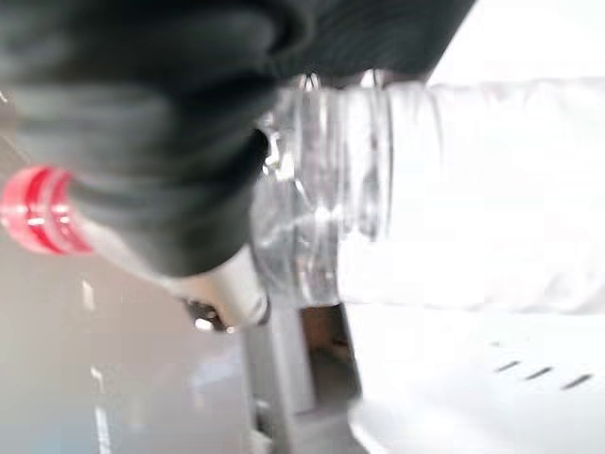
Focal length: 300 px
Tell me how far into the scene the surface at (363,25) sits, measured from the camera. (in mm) The depth is 79 millimetres.
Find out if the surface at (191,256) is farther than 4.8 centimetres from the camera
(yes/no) Yes
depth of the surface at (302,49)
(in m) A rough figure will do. It's roughly 0.08 metres from the lens.
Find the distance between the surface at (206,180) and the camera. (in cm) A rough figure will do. Looks like 7 centimetres.
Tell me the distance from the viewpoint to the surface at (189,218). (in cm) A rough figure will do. 8 centimetres.
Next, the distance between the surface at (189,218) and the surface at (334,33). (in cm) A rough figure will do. ~6 centimetres
